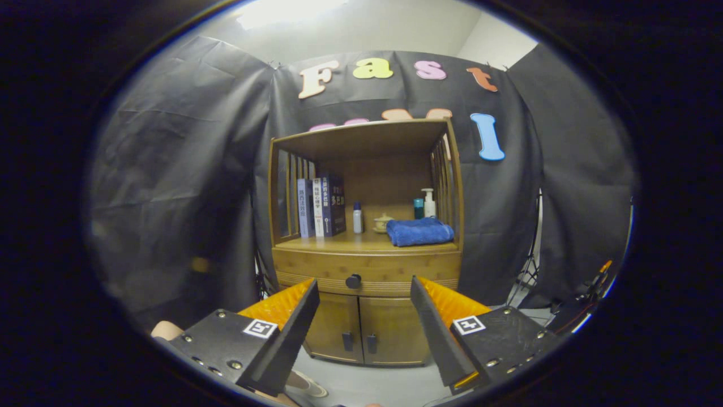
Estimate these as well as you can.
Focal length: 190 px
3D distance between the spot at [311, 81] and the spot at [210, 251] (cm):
118.3
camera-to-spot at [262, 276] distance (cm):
83.6
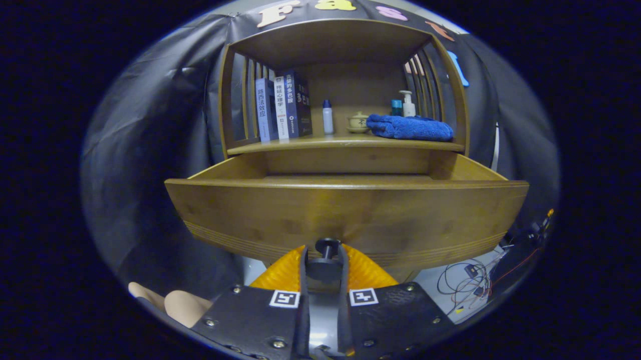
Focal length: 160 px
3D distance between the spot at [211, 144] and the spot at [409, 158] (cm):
75.9
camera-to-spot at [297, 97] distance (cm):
44.1
